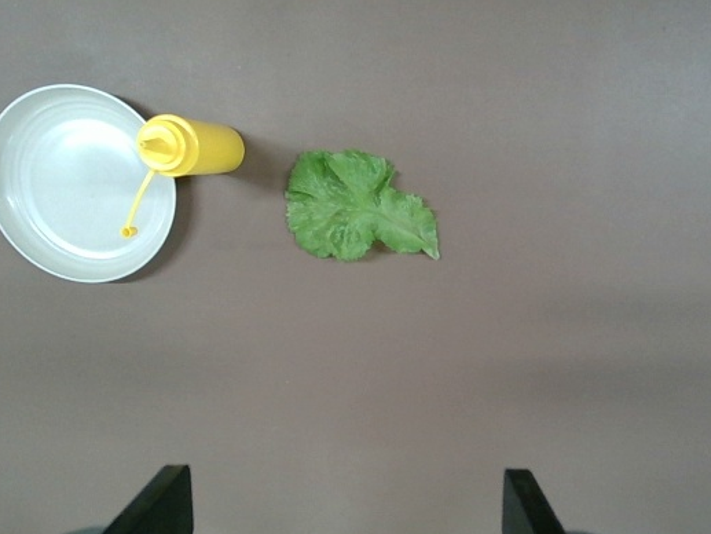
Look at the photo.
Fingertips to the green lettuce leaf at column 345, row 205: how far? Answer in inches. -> ~16.1 in
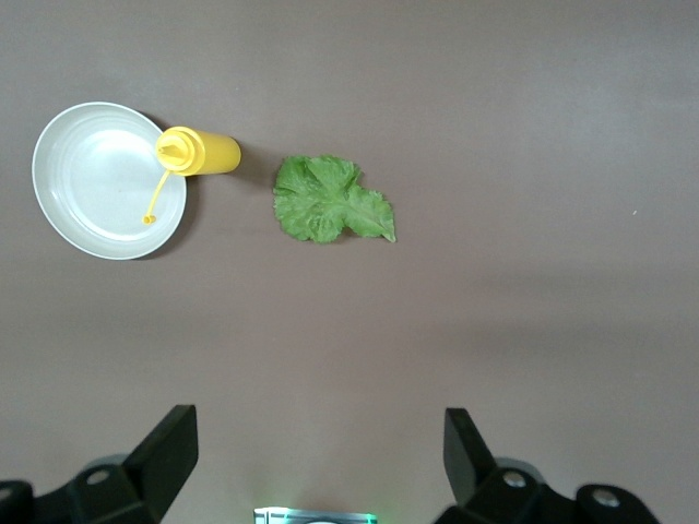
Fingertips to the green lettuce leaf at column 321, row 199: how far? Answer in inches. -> ~16.1 in
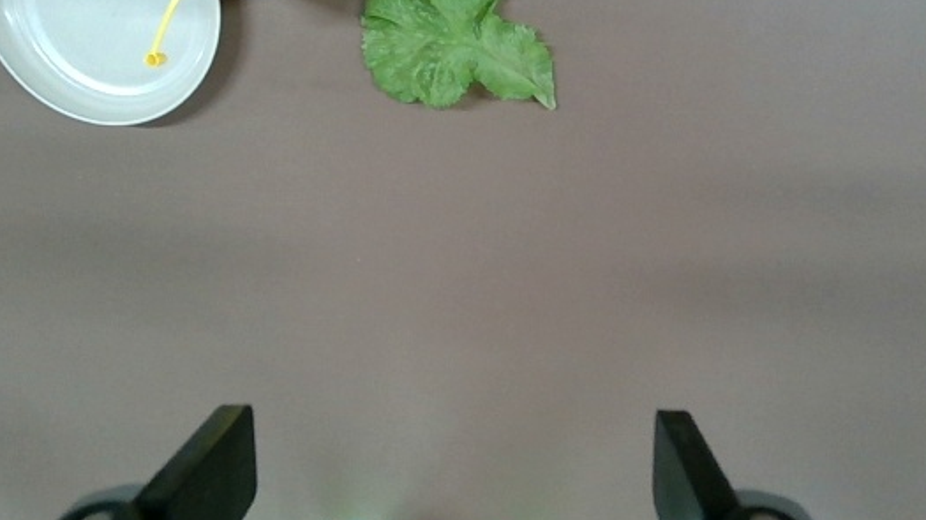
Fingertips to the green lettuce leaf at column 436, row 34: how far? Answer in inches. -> ~16.7 in
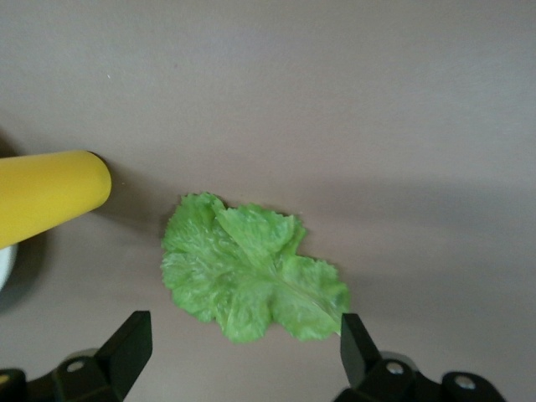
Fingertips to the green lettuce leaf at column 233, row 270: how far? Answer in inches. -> ~3.8 in
